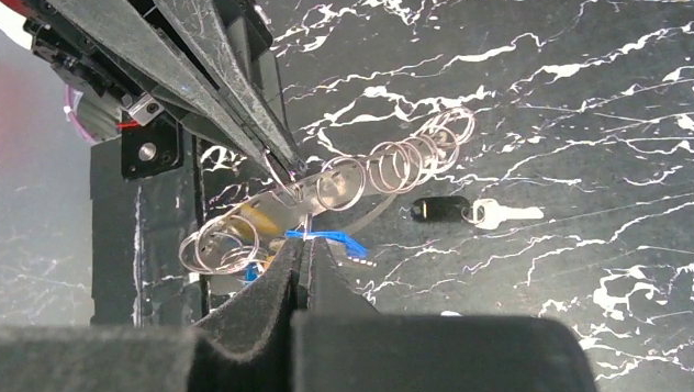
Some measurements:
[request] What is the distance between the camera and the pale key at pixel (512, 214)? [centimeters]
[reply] Close to 38.3 cm.
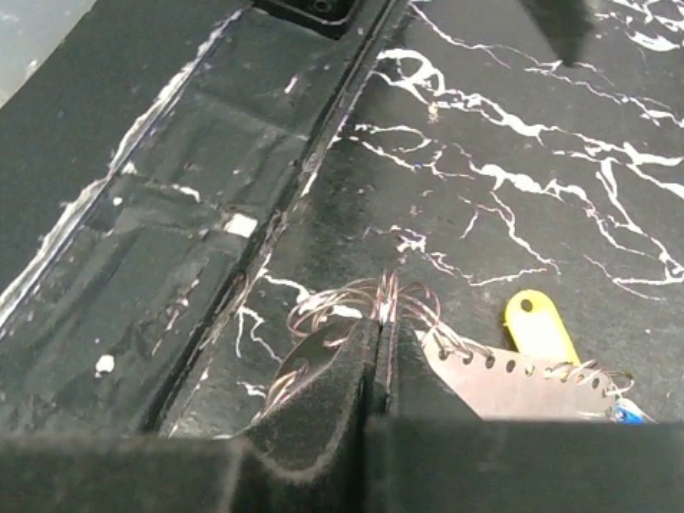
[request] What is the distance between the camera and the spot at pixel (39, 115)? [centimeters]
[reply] Close to 27.6 cm.
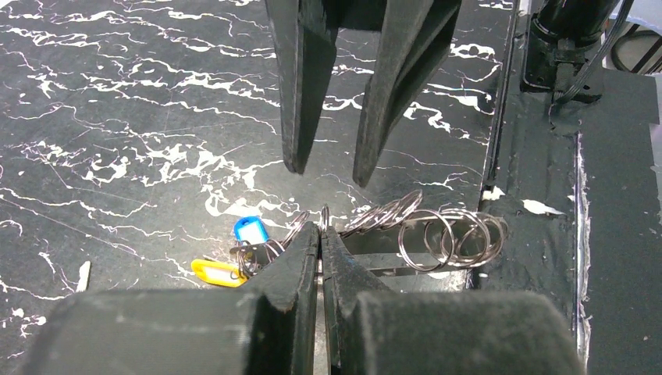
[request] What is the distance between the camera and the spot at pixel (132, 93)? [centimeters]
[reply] Close to 37.3 cm.
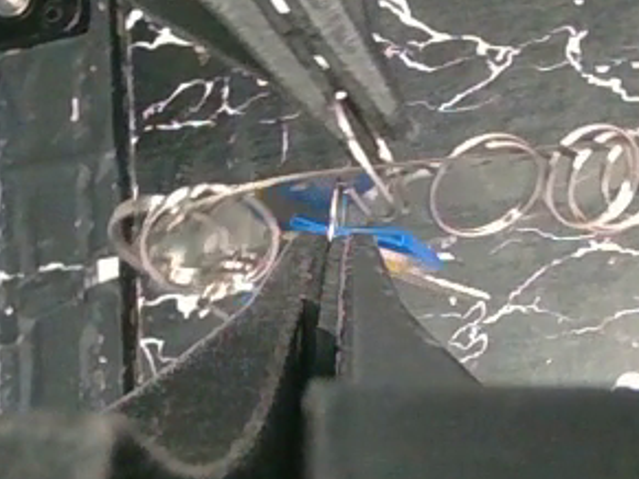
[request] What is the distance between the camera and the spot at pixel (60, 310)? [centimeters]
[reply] Close to 44.2 cm.
